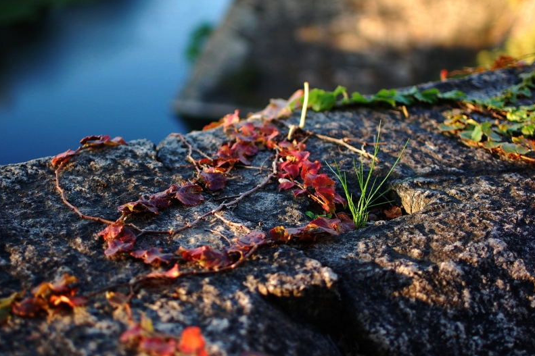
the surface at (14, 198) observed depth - 23.9 inches.
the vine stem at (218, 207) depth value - 24.2 inches.
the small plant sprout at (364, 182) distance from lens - 26.7 inches.
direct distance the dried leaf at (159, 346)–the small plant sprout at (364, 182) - 11.6 inches.
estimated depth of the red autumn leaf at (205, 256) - 21.0 inches.
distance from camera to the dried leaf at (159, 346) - 17.9 inches.
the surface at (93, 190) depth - 24.9 inches.
